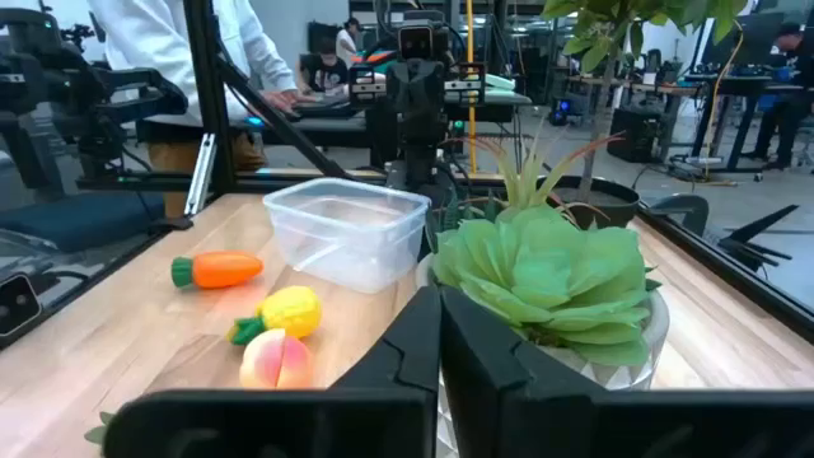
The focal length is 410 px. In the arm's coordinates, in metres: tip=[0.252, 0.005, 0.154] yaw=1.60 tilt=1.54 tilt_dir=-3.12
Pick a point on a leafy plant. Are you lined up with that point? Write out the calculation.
Leafy plant: at (598, 18)
Where the gripper would land if lowered vertically: below the image
Offset right in the image ≈ 0.189 m
Offset up in the image ≈ 0.386 m
Image right, in the arm's axes = (cos(yaw), sin(yaw)) = (cos(1.60), sin(1.60)) = (-0.029, 1.000)
Image up, in the arm's axes = (-sin(yaw), cos(yaw)) = (-1.000, -0.029)
Move = offset right · image right + offset up · image up = 0.189 · (-0.029, 1.000) + 0.386 · (-1.000, -0.029) = (-0.391, 0.178) m
New position = tip + move = (0.252, 0.005) + (-0.391, 0.178) = (-0.139, 0.183) m
Length of the move = √((-0.391)² + 0.178²) = 0.430 m
Lined up (within 0.02 m)? 0.430 ≥ 0.02, so no
